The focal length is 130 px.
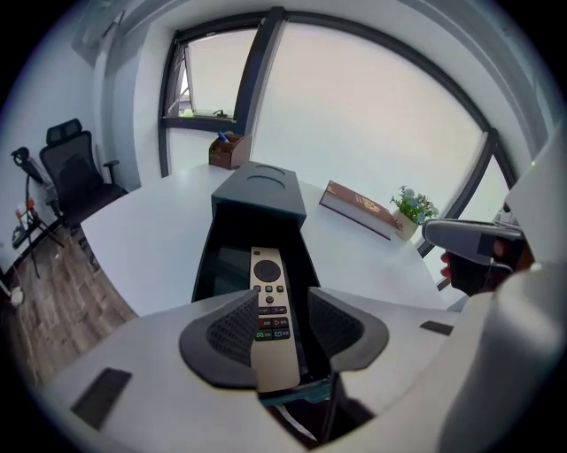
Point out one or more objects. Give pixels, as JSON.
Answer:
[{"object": "black swivel chair", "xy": [75, 172]}]

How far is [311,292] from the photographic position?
9.5cm

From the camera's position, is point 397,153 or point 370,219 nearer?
point 370,219

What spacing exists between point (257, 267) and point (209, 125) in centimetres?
108.4

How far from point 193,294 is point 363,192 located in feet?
3.28

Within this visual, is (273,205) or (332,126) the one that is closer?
(273,205)

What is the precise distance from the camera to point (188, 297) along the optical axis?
0.417ft

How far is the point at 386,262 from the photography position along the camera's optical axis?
0.930 ft

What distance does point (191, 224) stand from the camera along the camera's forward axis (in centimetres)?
21.5

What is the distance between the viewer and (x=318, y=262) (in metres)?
0.23

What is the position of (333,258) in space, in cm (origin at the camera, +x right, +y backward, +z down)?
(9.4, -24.6, 6.4)

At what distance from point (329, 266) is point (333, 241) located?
76mm

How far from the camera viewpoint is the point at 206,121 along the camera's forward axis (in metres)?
0.73

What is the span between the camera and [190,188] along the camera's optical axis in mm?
297

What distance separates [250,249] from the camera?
0.19 meters

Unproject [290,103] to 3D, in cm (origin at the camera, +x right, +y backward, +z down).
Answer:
(3.2, -64.0, -73.6)

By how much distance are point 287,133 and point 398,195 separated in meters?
0.86

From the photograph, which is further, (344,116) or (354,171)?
(354,171)
